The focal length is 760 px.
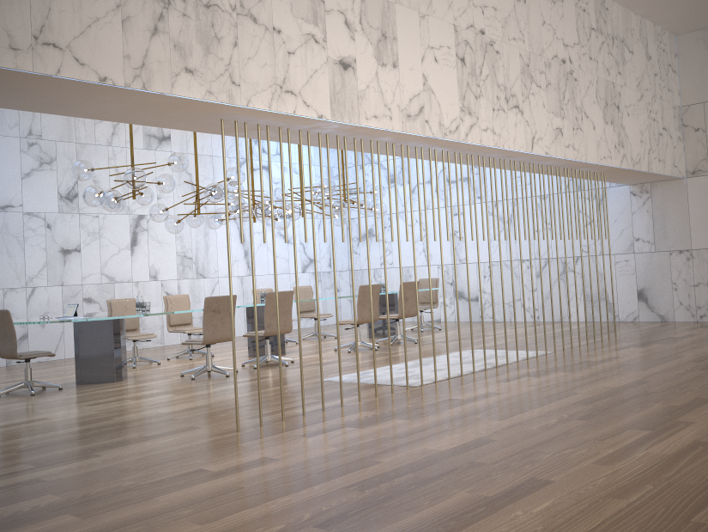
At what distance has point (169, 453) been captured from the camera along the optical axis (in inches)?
210

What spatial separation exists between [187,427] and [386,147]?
3257 mm

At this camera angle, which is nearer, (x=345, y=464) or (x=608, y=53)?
(x=345, y=464)

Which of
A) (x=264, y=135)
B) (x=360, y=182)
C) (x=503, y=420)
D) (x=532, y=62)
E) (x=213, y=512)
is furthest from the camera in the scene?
(x=360, y=182)

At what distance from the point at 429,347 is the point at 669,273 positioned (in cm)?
499

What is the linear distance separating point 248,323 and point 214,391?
134 inches

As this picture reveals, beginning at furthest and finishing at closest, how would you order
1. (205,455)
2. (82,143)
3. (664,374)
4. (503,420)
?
(82,143), (664,374), (503,420), (205,455)

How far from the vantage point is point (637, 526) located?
3384mm

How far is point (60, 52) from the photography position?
469 cm

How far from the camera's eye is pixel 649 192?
44.8 ft

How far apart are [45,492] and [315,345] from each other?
330 inches

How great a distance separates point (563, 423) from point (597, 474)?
4.58 ft

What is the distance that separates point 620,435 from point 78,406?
526 centimetres

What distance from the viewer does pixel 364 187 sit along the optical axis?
7.22m

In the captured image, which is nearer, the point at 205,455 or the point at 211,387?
the point at 205,455

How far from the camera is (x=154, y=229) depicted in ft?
47.5

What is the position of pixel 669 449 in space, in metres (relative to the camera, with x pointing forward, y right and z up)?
(4.67, 1.92, -1.11)

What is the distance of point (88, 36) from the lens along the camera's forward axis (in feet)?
15.9

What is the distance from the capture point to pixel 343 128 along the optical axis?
6914 millimetres

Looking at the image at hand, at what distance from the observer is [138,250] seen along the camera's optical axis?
1419 centimetres

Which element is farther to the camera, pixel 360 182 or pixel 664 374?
pixel 360 182

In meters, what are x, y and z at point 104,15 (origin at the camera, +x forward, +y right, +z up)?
(4.92, -1.63, 1.64)

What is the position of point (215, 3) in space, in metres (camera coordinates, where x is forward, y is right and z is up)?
(5.62, -1.03, 1.95)
